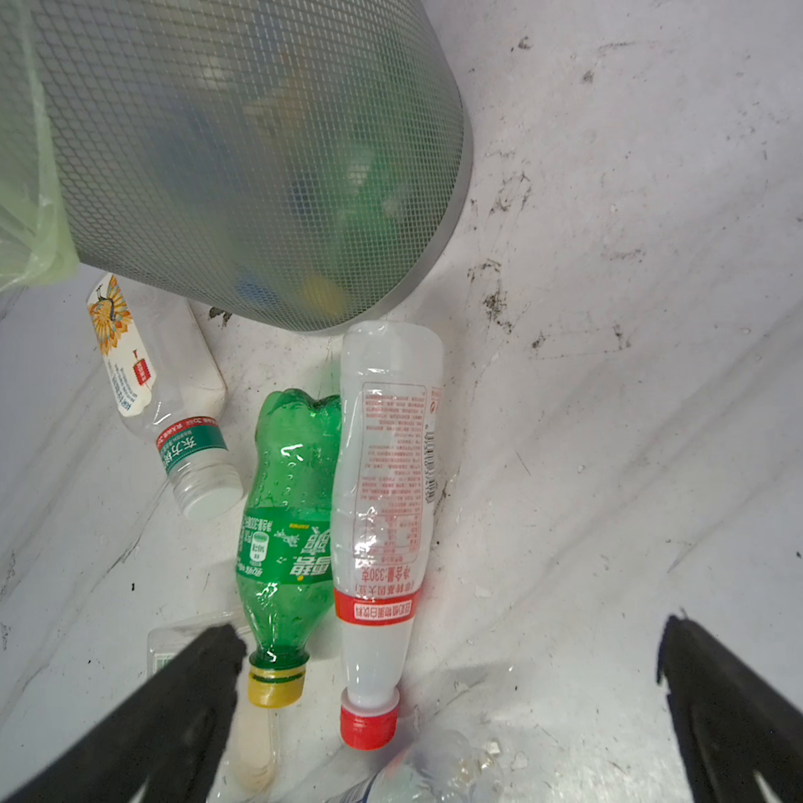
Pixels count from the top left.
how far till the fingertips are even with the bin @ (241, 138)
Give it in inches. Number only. 5.3
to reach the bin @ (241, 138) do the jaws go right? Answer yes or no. No.
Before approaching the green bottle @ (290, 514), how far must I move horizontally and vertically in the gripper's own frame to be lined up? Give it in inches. 3.4 left / 3.1 down
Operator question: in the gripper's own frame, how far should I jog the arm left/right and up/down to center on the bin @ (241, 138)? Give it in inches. 3.2 left / 3.6 up
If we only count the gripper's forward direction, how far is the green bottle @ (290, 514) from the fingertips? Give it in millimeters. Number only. 130
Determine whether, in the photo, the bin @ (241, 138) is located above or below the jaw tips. Above.
